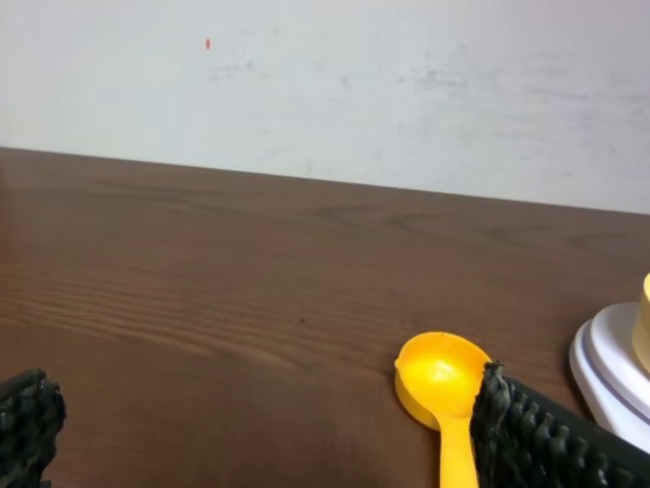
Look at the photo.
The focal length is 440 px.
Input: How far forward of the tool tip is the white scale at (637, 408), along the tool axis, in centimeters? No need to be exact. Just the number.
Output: 13
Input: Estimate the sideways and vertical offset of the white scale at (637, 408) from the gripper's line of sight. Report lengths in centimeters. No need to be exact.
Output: right 22 and down 14
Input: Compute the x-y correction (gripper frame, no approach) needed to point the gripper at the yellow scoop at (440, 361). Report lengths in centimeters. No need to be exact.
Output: right 13 and down 15
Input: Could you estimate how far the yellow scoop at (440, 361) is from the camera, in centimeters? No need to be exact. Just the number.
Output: 33
